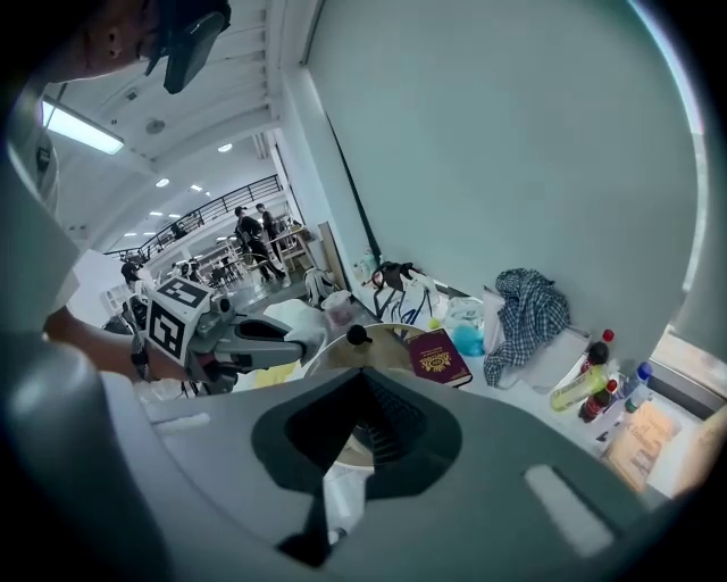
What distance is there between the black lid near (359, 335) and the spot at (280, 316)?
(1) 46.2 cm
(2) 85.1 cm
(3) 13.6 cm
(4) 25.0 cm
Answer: (2) 85.1 cm
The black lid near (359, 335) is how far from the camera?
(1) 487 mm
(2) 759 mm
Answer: (2) 759 mm
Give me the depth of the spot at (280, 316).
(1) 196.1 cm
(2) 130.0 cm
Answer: (2) 130.0 cm
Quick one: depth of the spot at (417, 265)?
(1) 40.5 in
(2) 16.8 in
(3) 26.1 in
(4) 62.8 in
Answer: (1) 40.5 in
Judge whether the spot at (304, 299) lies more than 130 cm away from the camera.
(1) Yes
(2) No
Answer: (1) Yes
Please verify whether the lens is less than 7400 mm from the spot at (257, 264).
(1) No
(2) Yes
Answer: (2) Yes
